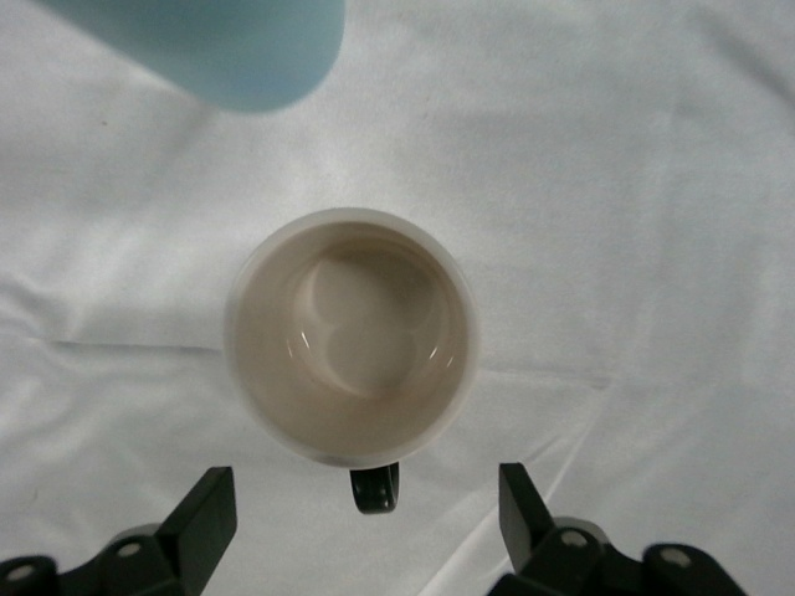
(1) left or right to line up w/ the mug at <350, 334>? Answer in a sentence.
Solution: In the photo, the mug at <350, 334> is found to the left of the gripper.
(2) left or right to line up w/ the fabric at <621, 186>? Answer in a sentence.
Solution: In the photo, the fabric at <621, 186> is found to the right of the gripper.
(3) How far must the end effector move forward until its tips are level with the mug at <350, 334>, in centimeters? Answer in a sentence.
Solution: In the gripper's forward direction, the gap from the tips to the mug at <350, 334> measures 8.1 centimetres.
(4) If I want the jaws centered on the fabric at <621, 186> vertically in the wrist view, how far up or down do I go, in centimeters? Answer in a sentence.
Solution: In the eye-in-hand camera, the up/down gap between the gripper's aim and the fabric at <621, 186> is 10.8 centimetres up.
(5) In the tool frame, what's the up-or-down component of the offset to the mug at <350, 334> from the tool axis, in centimeters? Answer in a sentence.
Solution: Seen from the wrist camera, the mug at <350, 334> sits off the gripper axis vertically, at 3.3 centimetres up.
(6) What distance along the pointing axis separates the jaws from the fabric at <621, 186>, in centimeters? Answer in a sentence.
Solution: Counting only the direction the gripper points, the fabric at <621, 186> is ahead of the jaw tips by 9.6 centimetres.
